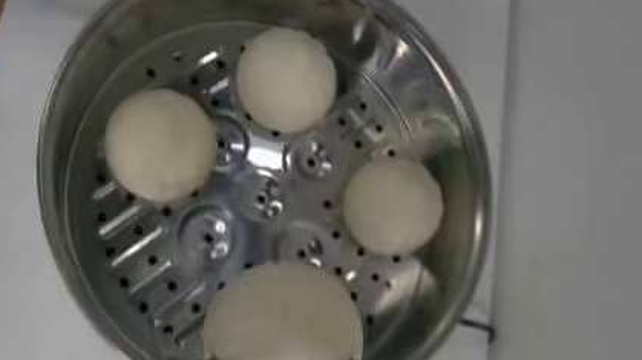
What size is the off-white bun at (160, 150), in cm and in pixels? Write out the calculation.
True size: about 7.6 cm
Edges: (160, 89), (160, 201)
Apparent size = 201 - 89 = 112 px
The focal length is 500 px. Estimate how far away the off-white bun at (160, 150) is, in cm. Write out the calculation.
Depth = focal length * true size / apparent size = 500 * 7.6 / 112 = 33.9 cm
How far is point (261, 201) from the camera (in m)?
0.39
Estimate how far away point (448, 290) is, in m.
0.36
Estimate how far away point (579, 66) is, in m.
0.55
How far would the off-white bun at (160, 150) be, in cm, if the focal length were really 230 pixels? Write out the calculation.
Depth = focal length * true size / apparent size = 230 * 7.6 / 112 = 15.6 cm
